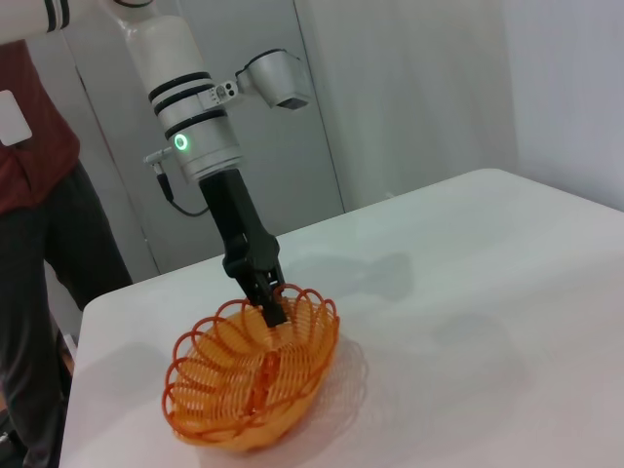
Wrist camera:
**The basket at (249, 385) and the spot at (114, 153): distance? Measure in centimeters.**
Roughly 180 centimeters.

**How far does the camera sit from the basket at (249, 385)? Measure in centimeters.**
I'd say 49 centimeters.

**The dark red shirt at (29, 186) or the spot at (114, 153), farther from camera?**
The spot at (114, 153) is further.

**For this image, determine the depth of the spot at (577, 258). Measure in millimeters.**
614 millimeters or so.

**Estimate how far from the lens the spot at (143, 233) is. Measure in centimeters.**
224 centimeters, roughly.

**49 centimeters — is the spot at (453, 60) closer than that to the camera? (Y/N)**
N

